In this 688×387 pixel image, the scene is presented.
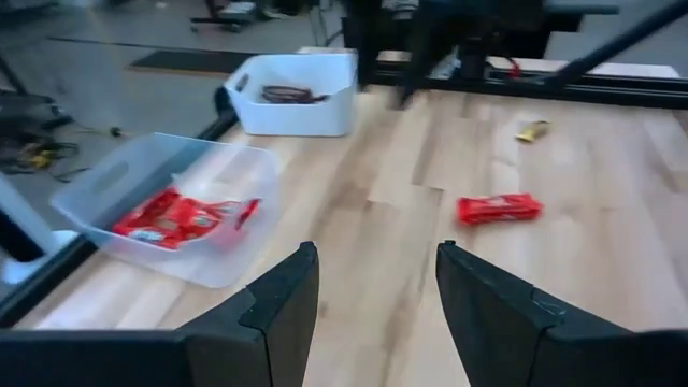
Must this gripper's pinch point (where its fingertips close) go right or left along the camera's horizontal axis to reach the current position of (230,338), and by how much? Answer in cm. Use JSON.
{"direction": "left", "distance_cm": 2.6}

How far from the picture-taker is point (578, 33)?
2.722ft

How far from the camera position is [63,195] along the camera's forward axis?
0.348m

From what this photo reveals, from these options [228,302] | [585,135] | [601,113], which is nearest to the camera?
[228,302]

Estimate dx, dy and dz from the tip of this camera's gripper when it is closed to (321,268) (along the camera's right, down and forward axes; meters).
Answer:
(-0.036, 0.054, 0.247)

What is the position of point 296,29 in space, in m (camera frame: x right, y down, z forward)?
(-0.560, -1.844, 3.821)

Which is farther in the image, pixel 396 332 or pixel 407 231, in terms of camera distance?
pixel 407 231

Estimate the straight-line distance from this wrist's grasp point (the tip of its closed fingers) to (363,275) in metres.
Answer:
0.244

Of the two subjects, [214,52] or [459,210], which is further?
[214,52]

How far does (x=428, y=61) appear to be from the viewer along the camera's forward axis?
0.249 meters

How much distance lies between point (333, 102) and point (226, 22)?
432.6cm

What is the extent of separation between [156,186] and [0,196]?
1439 mm

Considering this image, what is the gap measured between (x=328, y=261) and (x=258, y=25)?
4.362m

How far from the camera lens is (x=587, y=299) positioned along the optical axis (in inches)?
12.24

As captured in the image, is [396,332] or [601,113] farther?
[601,113]

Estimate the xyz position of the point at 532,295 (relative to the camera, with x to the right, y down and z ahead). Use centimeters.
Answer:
(3.8, 2.0, 7.1)

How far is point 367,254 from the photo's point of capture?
0.367m

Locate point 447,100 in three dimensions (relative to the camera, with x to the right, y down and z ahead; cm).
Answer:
(17.7, -16.9, 61.0)

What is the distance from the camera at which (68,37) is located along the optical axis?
412.2 centimetres

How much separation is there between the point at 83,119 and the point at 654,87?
325.9 centimetres

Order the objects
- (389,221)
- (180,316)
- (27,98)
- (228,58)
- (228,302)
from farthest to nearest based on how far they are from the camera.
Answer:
(228,58)
(27,98)
(389,221)
(180,316)
(228,302)

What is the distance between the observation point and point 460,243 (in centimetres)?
36.9

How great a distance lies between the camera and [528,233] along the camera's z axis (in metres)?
0.373

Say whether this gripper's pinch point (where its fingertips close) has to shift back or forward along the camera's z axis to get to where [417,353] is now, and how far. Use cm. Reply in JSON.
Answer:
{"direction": "forward", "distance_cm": 17.6}

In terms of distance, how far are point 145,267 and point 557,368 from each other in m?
0.408

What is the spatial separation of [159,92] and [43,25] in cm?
305.3

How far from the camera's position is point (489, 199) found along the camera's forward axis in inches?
15.49
